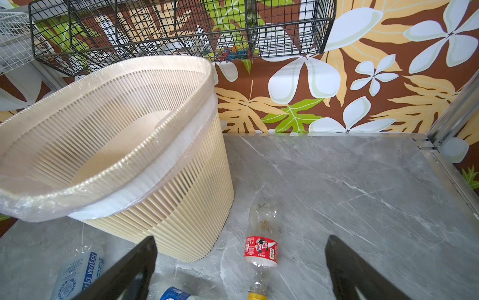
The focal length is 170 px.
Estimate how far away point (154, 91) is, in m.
0.344
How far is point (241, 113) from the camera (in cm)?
56.0
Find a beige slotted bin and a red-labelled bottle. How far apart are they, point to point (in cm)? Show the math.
Beige slotted bin: at (113, 153), depth ≈ 33.8 cm
Red-labelled bottle: at (267, 230), depth ≈ 36.8 cm
Difference in the image plane ≈ 35.0 cm
Depth difference = 36.8 − 33.8 = 3.0 cm
Straight-line distance = √(difference in the image plane² + depth difference²) = √(35.0² + 3.0²) = 35.1 cm
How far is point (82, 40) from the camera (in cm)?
47.7
